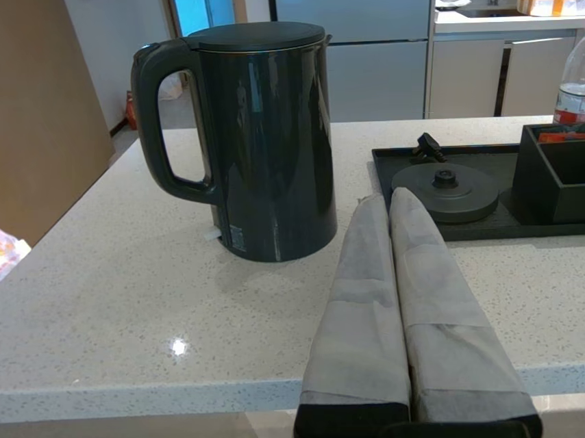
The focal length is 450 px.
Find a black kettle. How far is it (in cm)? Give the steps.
Pixel: (264, 138)
Edge pixels: (229, 25), (237, 255)
Apparent size = sqrt((237 - 229)^2 + (255 - 25)^2) = 230 px
Real size: about 23.3 cm
Distance = focal length * real size / apparent size = 450 * 23.3 / 230 = 45.6 cm
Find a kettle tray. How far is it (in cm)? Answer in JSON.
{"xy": [482, 228], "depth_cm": 51.1}
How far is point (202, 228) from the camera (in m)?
0.547
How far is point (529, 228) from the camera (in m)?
0.514
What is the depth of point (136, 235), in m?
0.537
